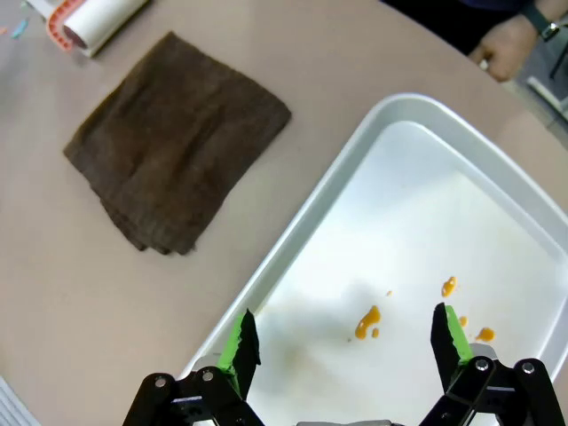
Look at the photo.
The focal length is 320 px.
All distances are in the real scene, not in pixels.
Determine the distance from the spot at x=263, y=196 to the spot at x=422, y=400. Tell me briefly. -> Roughly 21.7cm.
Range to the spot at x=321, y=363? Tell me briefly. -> That's 23.3cm.
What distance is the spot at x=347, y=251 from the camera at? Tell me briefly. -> I'd estimate 24.6cm.
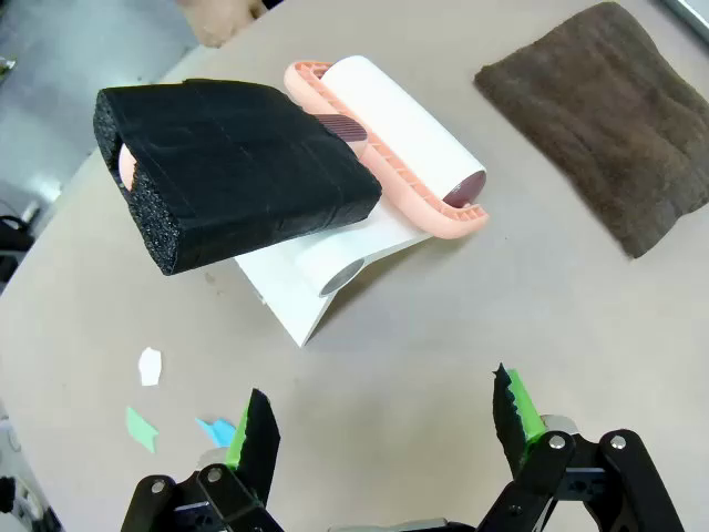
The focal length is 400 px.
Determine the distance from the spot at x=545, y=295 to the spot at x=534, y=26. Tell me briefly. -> Roughly 21.3cm.
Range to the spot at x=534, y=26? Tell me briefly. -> That's 24.9cm.
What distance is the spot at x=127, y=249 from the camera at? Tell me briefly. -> I'd estimate 27.8cm.
